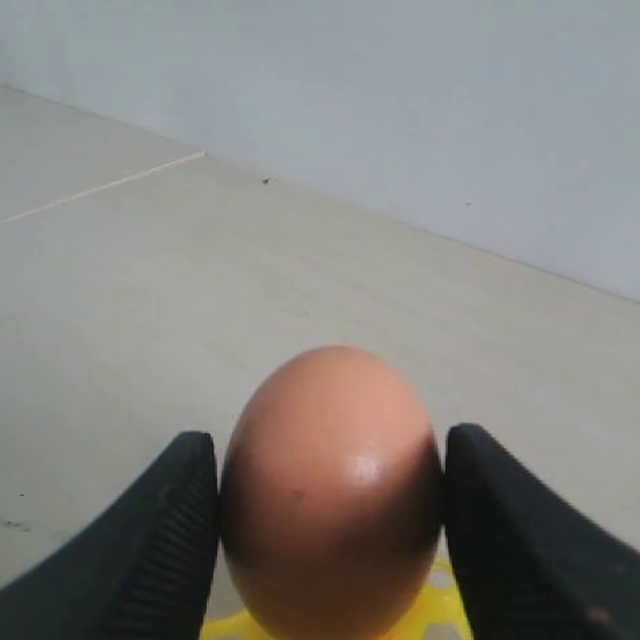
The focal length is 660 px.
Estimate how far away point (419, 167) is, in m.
0.502
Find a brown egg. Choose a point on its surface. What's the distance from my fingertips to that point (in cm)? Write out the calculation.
Where the fingertips would meet: at (329, 478), depth ≈ 12.0 cm
Brown egg: at (332, 470), depth ≈ 10.1 cm
Ahead = object depth − fingertip depth = 10.1 − 12.0 = -1.9 cm
Right of the fingertips ≈ 0.0 cm
Down from the fingertips ≈ -0.7 cm
Total distance = √(ahead² + right² + down²) = √((-1.9)² + 0.0² + (-0.7)²) = 2.0 cm
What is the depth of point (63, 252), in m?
0.543
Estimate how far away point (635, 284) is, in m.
0.414
